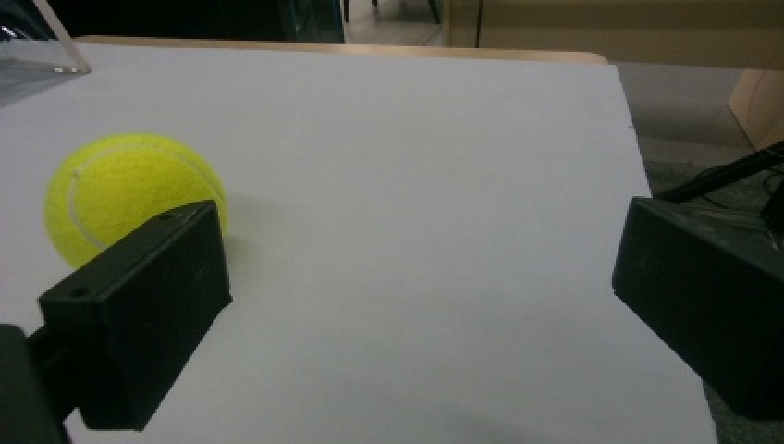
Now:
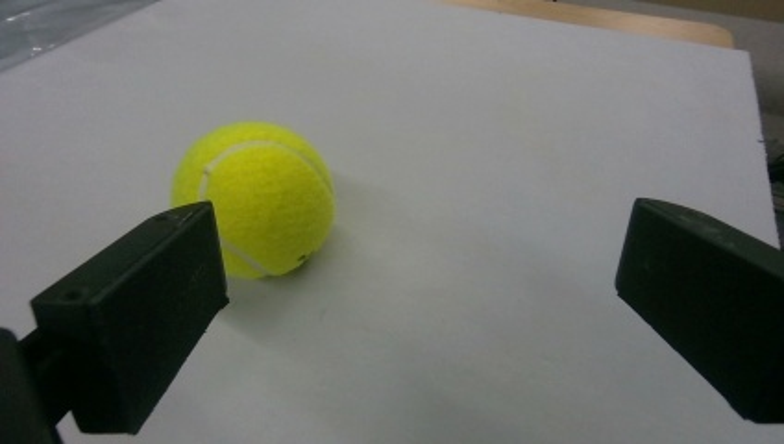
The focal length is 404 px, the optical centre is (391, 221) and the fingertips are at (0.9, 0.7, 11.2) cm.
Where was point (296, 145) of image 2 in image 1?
[176, 149]
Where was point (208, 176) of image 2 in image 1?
[77, 178]
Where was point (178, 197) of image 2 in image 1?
[48, 205]
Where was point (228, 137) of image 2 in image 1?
[102, 143]
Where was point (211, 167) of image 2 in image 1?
[81, 169]
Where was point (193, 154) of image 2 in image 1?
[65, 160]
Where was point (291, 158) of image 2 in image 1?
[168, 157]
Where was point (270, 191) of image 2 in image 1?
[144, 186]
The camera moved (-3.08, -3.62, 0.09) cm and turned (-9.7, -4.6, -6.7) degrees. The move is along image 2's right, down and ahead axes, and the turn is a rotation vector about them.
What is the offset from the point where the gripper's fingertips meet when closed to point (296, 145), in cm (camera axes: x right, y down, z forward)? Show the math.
Match in image 1: (176, 149)
Lens distortion: small
Without the rotation = (176, 149) rotated by (9.7, 4.6, 6.7) degrees = (220, 56)
Shift in y = 56 - 145 = -89 px
Pixels from centre = 56 - 221 = -165 px
Depth = (focal length * move down - pixels from centre * move ahead) / shift = (404 * (-3.62) - (-165) * 0.09) / (-89) = (-1462.48 - (-14.85)) / (-89) = -1447.63 / (-89) = 16.3 cm
Right of the camera = (x - centre x) * depth / focal length = (296 - 391) * 16.3 / 404 = -3.8 cm
Down from the camera = (y - centre y) * depth / focal length = (145 - 221) * 16.3 / 404 = -3.1 cm
From the fingertips = (right, down, depth) - fingertips = (-3.8, -3.1, 16.3) - (0.9, 0.7, 11.2) = (-4.7, -3.8, 5.1) cm
Between the fingers? no
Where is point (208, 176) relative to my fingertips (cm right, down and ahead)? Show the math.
Match in image 1: (77, 178)
Lens distortion: small
Without the rotation = (77, 178) rotated by (9.7, 4.6, 6.7) degrees = (126, 77)
Shift in y = 77 - 176 = -99 px
Pixels from centre = 77 - 221 = -144 px
Depth = (focal length * move down - pixels from centre * move ahead) / shift = (404 * (-3.62) - (-144) * 0.09) / (-99) = (-1462.48 - (-12.96)) / (-99) = -1449.52 / (-99) = 14.6 cm
Right of the camera = (x - centre x) * depth / focal length = (208 - 391) * 14.6 / 404 = -6.6 cm
Down from the camera = (y - centre y) * depth / focal length = (176 - 221) * 14.6 / 404 = -1.6 cm
From the fingertips = (right, down, depth) - fingertips = (-6.6, -1.6, 14.6) - (0.9, 0.7, 11.2) = (-7.5, -2.3, 3.4) cm
Between the fingers? no
